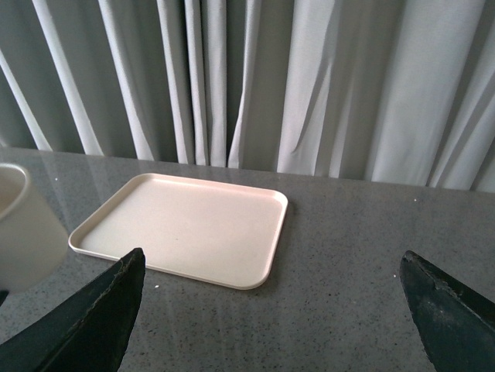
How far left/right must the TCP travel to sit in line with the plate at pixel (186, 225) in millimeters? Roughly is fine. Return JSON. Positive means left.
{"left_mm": 107}
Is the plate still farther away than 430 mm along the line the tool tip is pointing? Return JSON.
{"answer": false}
